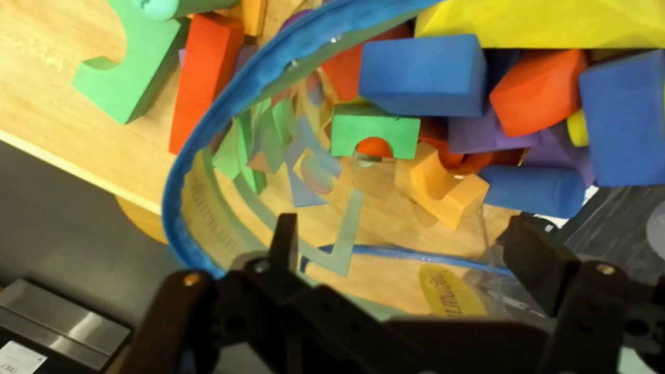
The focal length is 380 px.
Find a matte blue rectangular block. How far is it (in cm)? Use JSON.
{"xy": [422, 75], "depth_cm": 24.9}
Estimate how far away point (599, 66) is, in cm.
23.5
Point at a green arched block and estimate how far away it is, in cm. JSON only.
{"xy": [376, 127], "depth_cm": 34.3}
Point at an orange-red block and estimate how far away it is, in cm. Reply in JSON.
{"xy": [540, 94], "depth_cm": 24.6}
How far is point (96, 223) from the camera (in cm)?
201.7
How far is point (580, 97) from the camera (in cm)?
24.8
